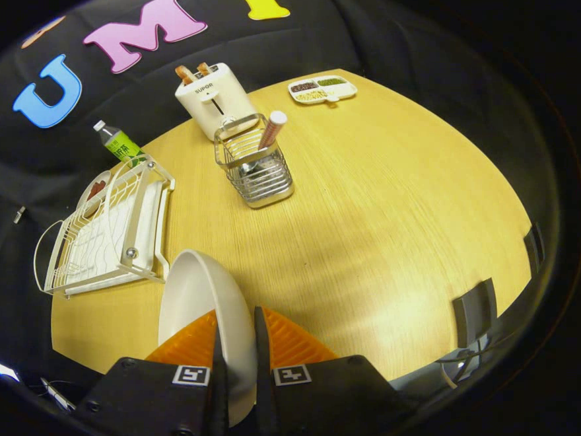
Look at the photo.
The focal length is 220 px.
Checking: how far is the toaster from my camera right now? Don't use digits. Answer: Thirty-one centimetres
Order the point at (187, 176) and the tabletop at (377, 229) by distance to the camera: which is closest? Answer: The tabletop at (377, 229)
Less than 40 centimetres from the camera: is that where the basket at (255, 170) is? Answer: Yes
